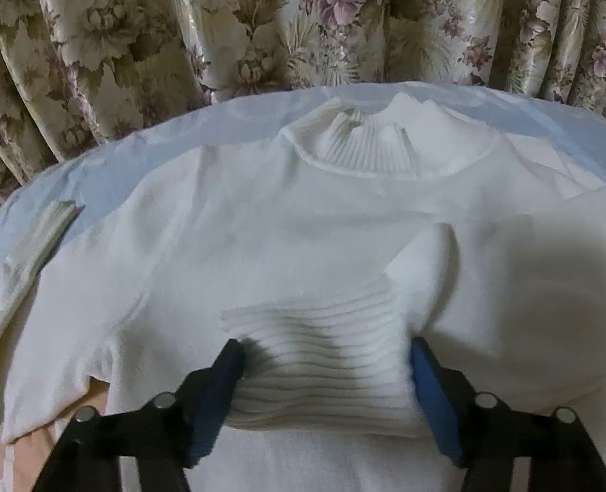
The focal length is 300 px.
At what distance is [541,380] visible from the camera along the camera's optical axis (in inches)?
3.70

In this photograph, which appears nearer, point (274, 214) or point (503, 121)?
point (274, 214)

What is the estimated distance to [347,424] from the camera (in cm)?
9.7

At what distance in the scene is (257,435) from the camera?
10.4 cm

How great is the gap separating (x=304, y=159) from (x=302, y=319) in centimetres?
12.0

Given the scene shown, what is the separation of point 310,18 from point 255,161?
346 mm

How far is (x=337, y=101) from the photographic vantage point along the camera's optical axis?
0.224 m

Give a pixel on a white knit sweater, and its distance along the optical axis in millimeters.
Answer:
(275, 245), 158 millimeters

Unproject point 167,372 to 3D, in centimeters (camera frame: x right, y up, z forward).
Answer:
(-6.5, -5.8, 12.1)

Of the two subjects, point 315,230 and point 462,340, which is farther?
point 315,230

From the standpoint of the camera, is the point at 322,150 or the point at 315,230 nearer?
the point at 315,230

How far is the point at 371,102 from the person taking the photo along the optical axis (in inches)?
10.24

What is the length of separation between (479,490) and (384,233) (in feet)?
0.428

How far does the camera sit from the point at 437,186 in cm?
16.9

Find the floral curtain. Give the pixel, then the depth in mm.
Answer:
(275, 18), 399 mm

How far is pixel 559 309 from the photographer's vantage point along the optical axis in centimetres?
10.9

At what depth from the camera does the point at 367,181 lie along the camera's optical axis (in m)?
0.184

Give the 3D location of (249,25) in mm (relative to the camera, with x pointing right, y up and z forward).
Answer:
(-95, 367, 389)

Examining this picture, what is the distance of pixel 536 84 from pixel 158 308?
63.1cm
